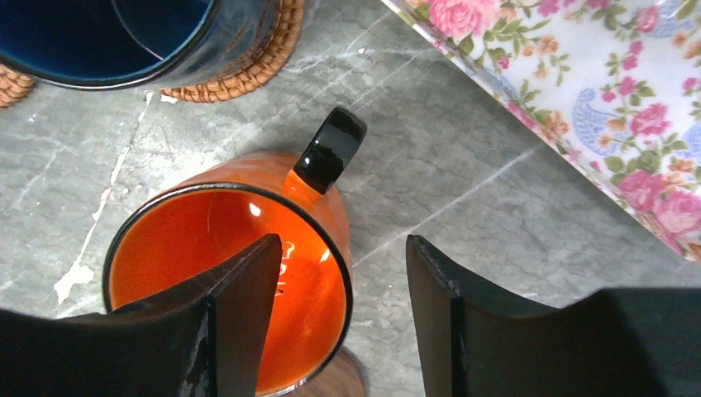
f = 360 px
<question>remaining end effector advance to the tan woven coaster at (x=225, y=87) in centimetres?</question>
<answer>7.9</answer>
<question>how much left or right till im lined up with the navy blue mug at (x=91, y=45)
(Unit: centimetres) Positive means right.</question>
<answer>-9.1</answer>
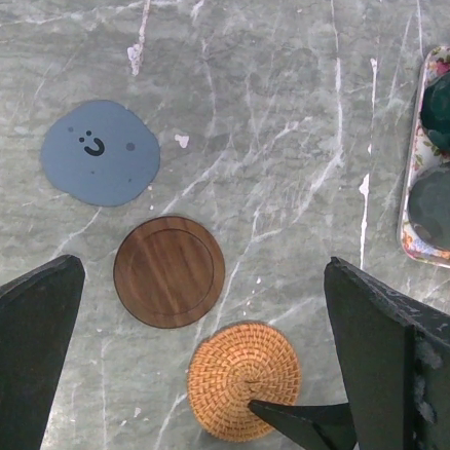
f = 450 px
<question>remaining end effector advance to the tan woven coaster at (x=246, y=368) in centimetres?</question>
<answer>5.2</answer>
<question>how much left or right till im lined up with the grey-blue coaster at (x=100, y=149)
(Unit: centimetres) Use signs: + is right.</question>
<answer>-9.0</answer>
